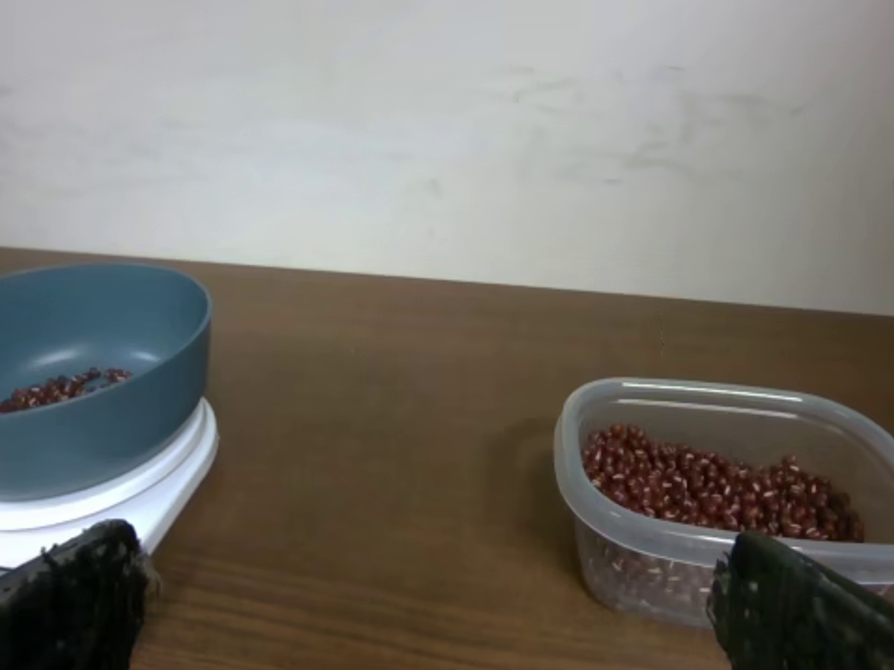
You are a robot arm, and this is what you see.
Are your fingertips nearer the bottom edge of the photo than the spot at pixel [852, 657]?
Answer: no
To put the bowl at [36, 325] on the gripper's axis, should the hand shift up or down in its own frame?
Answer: down
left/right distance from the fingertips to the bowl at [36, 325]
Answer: left: 253 millimeters
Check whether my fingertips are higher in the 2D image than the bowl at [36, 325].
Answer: no
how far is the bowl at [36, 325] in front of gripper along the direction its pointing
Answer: 270 millimeters
